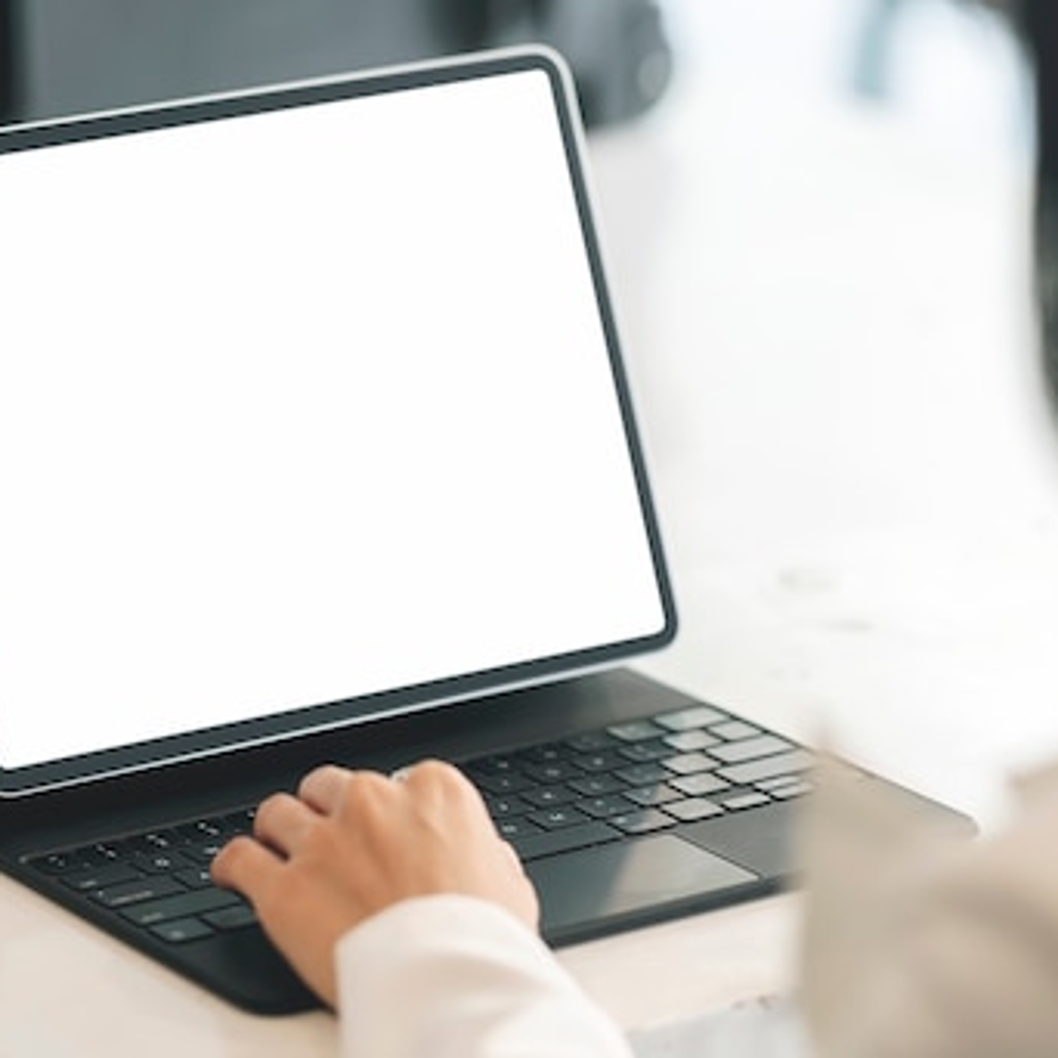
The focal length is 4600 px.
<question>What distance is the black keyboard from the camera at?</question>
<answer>I'd estimate 1.46 metres.</answer>
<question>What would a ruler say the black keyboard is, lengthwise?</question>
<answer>My estimate is 0.25 metres.</answer>
